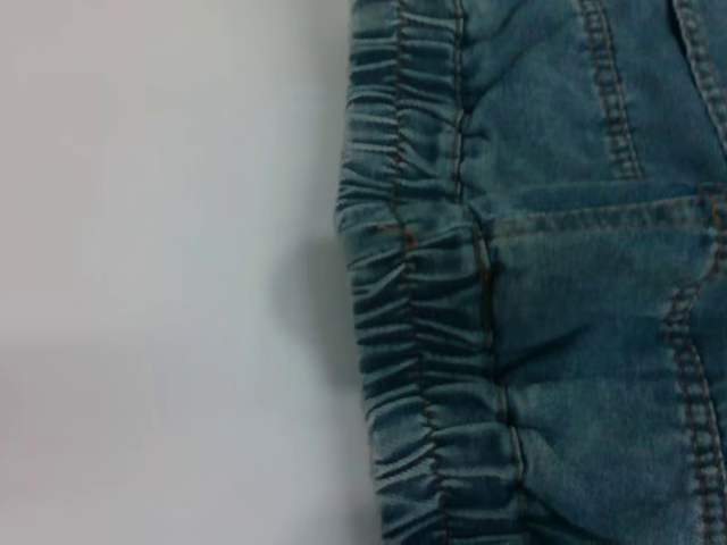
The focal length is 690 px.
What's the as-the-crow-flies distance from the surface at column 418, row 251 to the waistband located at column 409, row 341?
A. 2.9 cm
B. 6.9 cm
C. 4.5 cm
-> A
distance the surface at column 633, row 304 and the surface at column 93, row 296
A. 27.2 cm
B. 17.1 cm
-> B
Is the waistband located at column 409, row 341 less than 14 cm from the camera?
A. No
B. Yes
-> A
